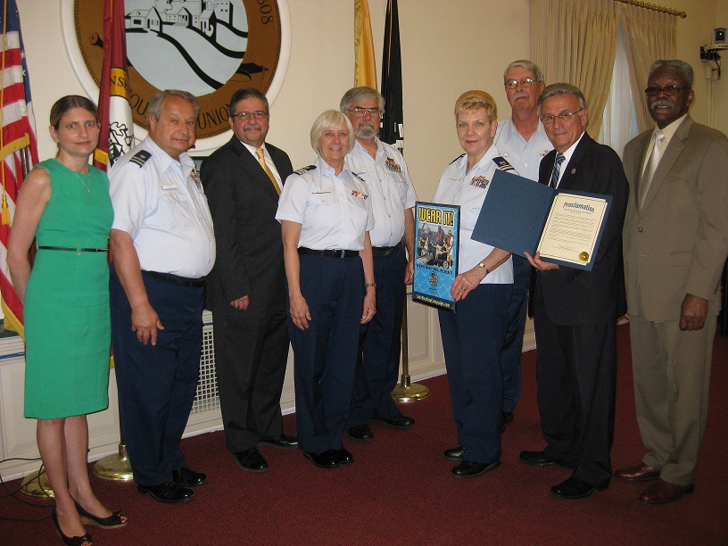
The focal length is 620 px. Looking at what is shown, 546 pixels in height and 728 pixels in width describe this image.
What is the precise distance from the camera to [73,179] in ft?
7.56

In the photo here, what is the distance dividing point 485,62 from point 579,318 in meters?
3.08

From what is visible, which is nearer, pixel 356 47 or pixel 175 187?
pixel 175 187

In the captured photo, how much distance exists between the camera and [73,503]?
2363 mm

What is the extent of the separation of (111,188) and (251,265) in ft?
2.51

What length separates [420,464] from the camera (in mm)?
3059

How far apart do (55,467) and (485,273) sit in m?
1.86

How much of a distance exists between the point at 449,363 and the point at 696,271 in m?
1.12

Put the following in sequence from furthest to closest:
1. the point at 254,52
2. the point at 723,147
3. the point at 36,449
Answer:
1. the point at 254,52
2. the point at 36,449
3. the point at 723,147

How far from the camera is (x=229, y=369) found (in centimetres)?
308

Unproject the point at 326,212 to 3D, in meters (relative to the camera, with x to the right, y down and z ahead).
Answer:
(-0.17, -0.28, 2.86)

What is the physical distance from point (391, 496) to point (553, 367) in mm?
924

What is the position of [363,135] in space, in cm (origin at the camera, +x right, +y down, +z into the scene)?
(0, -73, 331)

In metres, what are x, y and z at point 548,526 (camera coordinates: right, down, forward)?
(0.72, 0.99, 2.44)

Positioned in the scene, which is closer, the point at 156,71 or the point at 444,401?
the point at 156,71

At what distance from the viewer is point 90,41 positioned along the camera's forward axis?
3.10 metres

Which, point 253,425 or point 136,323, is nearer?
point 136,323

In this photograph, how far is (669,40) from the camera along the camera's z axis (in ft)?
21.4

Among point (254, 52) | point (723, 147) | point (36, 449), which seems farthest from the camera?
point (254, 52)

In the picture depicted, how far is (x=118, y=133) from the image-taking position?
2.89 metres

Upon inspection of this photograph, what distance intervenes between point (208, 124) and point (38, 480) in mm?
2011

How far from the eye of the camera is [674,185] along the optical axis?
2488mm

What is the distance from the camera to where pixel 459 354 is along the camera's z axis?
2910 mm
